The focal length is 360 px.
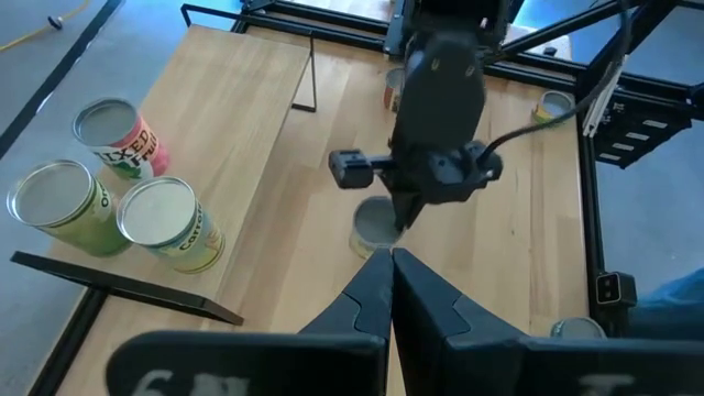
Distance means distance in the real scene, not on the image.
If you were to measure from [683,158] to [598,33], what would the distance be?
1539mm

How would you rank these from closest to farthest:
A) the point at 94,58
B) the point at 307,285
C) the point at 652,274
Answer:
the point at 307,285 < the point at 652,274 < the point at 94,58

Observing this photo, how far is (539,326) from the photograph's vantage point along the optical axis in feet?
1.756

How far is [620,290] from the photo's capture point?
512mm

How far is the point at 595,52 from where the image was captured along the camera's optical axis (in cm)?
76.4

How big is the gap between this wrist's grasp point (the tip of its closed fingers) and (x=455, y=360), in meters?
0.055

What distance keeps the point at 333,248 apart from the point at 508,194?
32.5cm

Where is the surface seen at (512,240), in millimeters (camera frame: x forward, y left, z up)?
(593, -262, -65)

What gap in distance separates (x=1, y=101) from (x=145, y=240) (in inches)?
77.43

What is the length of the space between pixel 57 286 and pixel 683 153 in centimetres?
283.7

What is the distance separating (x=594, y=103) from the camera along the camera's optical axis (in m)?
0.686

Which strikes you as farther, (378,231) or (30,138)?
(30,138)

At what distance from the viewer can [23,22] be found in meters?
1.805

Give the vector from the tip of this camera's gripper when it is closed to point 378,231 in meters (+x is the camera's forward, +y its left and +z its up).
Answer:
(0.387, -0.023, -0.022)

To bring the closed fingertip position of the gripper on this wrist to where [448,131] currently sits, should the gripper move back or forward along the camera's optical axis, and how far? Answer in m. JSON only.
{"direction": "forward", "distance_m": 0.153}

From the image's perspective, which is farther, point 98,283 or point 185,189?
point 98,283

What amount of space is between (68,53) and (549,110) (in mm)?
2152

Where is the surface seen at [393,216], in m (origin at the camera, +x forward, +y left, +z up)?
(0.494, -0.053, -0.020)

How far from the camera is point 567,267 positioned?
57.9 centimetres

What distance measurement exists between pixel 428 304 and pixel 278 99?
0.479 meters

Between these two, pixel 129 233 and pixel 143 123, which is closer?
pixel 129 233

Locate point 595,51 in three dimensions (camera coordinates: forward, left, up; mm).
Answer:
(762, -521, 326)

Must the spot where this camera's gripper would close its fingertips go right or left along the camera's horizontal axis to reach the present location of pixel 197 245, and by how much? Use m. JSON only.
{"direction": "left", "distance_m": 0.165}

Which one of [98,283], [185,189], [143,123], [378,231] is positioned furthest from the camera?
[378,231]

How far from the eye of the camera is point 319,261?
1.827 ft

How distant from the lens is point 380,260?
0.311 ft

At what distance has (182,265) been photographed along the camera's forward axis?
1.196 feet
